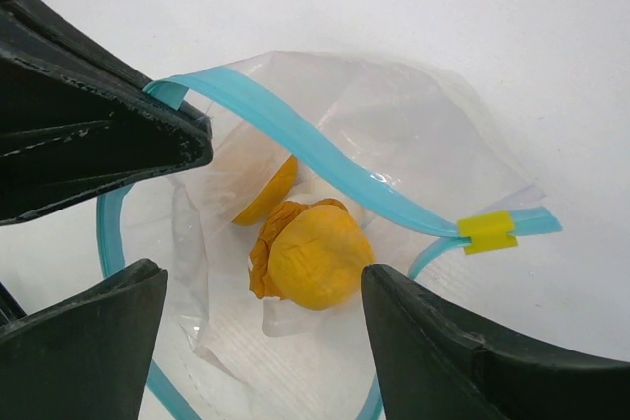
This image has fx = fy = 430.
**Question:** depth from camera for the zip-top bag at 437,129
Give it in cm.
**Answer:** Around 35.3cm.

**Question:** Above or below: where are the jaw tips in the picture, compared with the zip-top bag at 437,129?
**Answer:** Below.

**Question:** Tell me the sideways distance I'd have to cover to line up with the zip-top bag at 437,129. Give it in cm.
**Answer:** 14.1cm right.

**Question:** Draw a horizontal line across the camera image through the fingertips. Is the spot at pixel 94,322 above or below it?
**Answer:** Below.

